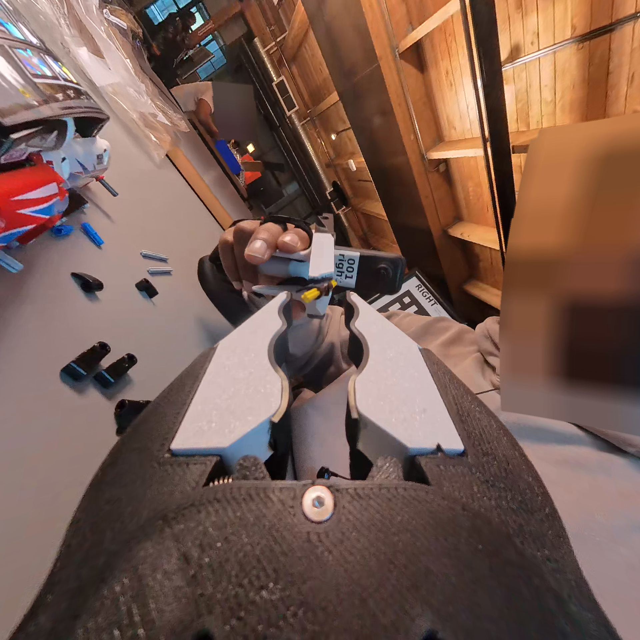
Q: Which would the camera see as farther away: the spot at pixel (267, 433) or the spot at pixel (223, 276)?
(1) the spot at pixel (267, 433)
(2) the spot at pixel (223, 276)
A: (2) the spot at pixel (223, 276)
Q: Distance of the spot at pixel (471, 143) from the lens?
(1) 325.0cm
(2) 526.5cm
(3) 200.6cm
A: (1) 325.0cm
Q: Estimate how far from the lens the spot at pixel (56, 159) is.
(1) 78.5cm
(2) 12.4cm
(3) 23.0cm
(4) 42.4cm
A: (2) 12.4cm
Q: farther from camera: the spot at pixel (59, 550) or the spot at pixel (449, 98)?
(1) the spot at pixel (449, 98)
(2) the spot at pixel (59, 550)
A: (1) the spot at pixel (449, 98)
